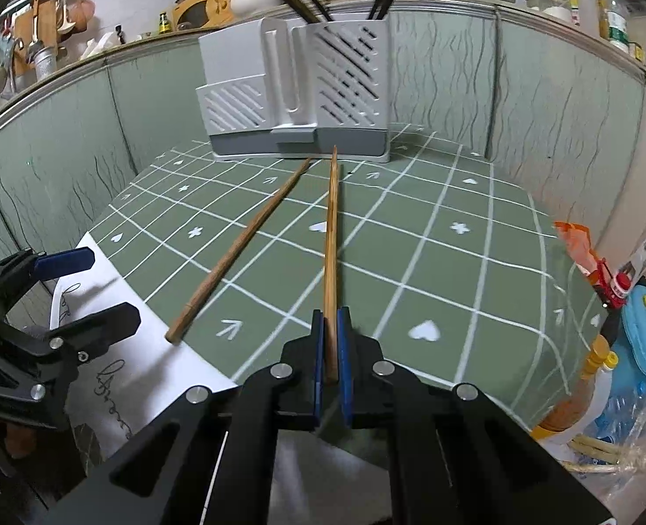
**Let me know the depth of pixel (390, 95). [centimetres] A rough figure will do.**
Approximately 24 cm.

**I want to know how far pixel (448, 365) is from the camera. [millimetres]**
I'd say 117 mm.

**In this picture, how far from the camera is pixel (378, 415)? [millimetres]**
The camera is 67 mm from pixel (378, 415).

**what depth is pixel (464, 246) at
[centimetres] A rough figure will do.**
18 cm or so.

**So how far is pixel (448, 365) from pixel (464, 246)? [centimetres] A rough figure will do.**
About 10 cm, straight-line.

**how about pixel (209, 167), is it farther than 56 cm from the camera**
no

